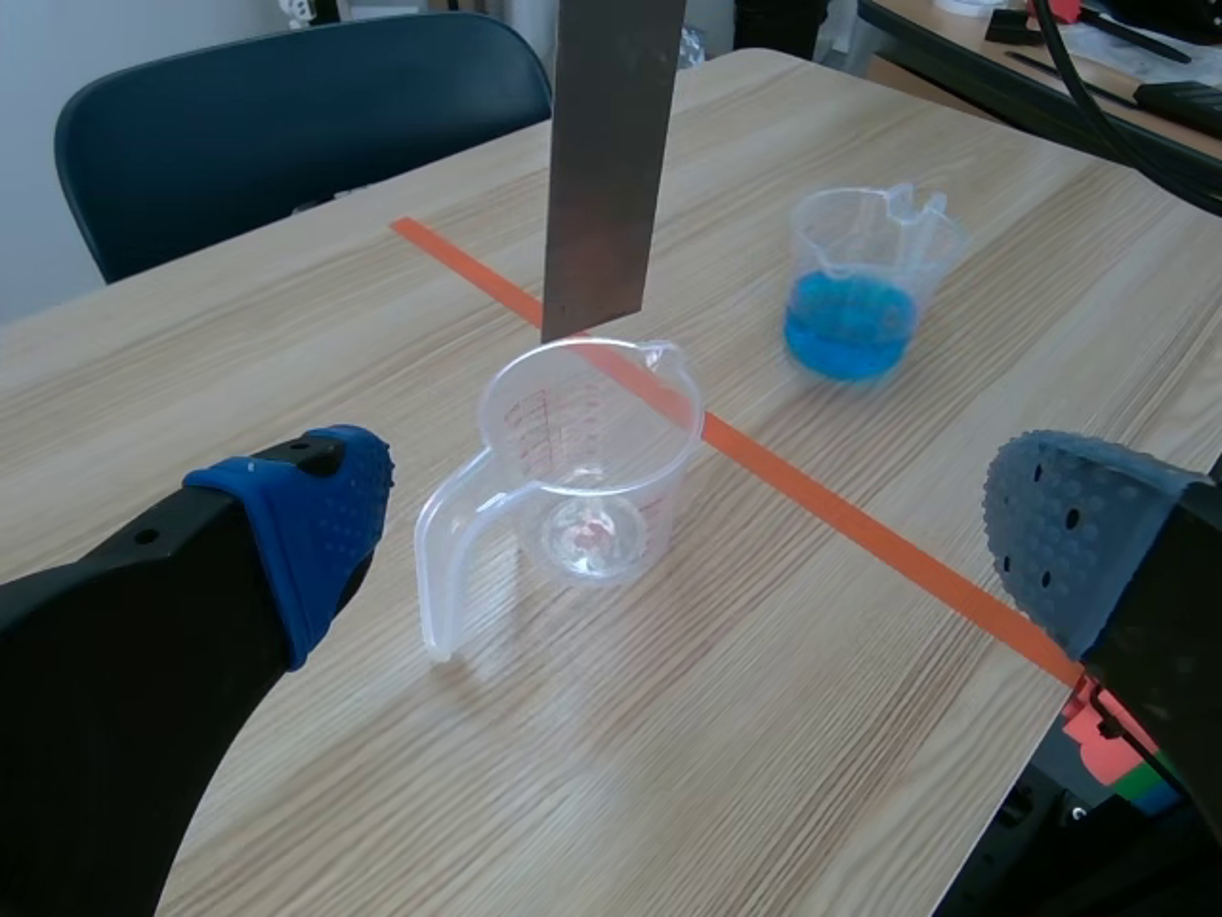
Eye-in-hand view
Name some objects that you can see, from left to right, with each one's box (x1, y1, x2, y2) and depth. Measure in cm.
dark blue chair: [55, 13, 552, 283]; 59.1 cm
orange tape strip: [391, 218, 1083, 688]; 35.8 cm
clear plastic measuring cup: [414, 338, 703, 661]; 37.5 cm
clear plastic measuring cup: [785, 183, 966, 380]; 39.9 cm

